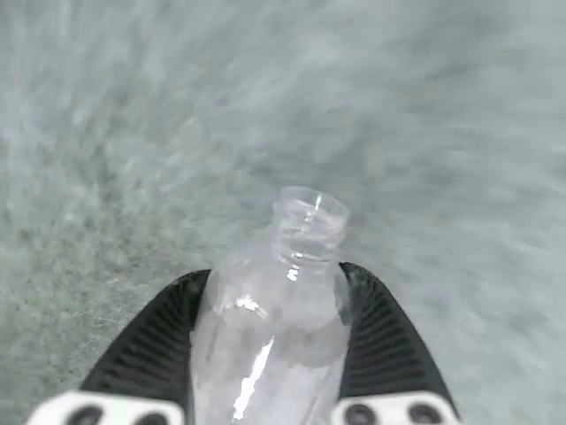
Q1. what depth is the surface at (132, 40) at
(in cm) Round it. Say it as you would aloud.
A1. Fourteen centimetres

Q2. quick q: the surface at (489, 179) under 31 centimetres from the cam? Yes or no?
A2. Yes

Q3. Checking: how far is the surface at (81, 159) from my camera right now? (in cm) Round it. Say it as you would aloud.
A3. Fourteen centimetres

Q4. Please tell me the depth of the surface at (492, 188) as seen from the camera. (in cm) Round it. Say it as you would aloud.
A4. Nineteen centimetres

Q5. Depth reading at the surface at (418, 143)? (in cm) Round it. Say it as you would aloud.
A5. Seventeen centimetres

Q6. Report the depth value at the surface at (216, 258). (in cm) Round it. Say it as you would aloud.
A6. Seventeen centimetres

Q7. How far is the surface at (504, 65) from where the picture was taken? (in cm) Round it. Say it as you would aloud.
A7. Seventeen centimetres

